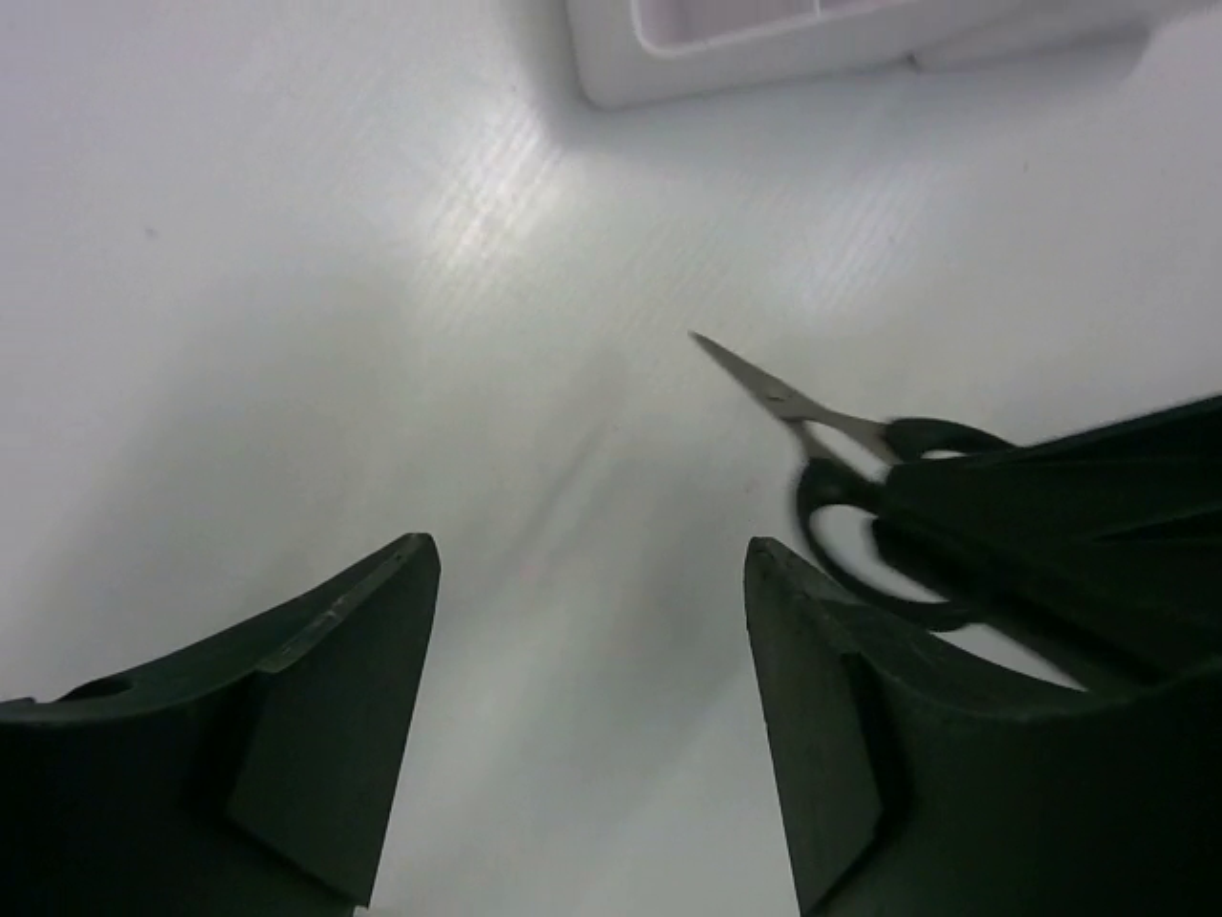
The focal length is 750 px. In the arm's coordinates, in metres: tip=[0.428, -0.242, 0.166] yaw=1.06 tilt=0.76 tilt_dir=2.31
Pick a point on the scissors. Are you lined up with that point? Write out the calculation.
Scissors: pixel (829, 482)
Spot straight below the gripper: (490, 442)
Error right in the picture ≈ 0.056 m
Error up in the picture ≈ 0.009 m, after correcting for the viewing angle (in raw pixels, the point is below the landing spot)
Picture right, in the arm's axes = (cos(yaw), sin(yaw)) = (cos(1.06), sin(1.06)) = (0.489, 0.872)
Picture up, in the arm's axes = (-sin(yaw), cos(yaw)) = (-0.872, 0.489)
Move = error right × picture right + error up × picture up = 0.056 × (0.489, 0.872) + 0.009 × (-0.872, 0.489) = (0.020, 0.053) m
Goal = tip + move = (0.428, -0.242) + (0.020, 0.053) = (0.448, -0.189) m
Distance to move = √(0.020² + 0.053²) = 0.057 m
Lined up (within 0.02 m)? 0.057 ≥ 0.02, so no
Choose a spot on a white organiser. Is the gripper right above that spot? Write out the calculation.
White organiser: pixel (642, 48)
Spot straight below the gripper: (490, 442)
Error right in the picture ≈ 0.041 m
Error up in the picture ≈ 0.126 m
Picture right, in the arm's axes = (cos(yaw), sin(yaw)) = (cos(1.06), sin(1.06)) = (0.489, 0.872)
Picture up, in the arm's axes = (-sin(yaw), cos(yaw)) = (-0.872, 0.489)
Move = error right × picture right + error up × picture up = 0.041 × (0.489, 0.872) + 0.126 × (-0.872, 0.489) = (-0.090, 0.097) m
Goal = tip + move = (0.428, -0.242) + (-0.090, 0.097) = (0.338, -0.145) m
Distance to move = √((-0.090)² + 0.097²) = 0.132 m
Lined up (within 0.02 m)? 0.132 ≥ 0.02, so no
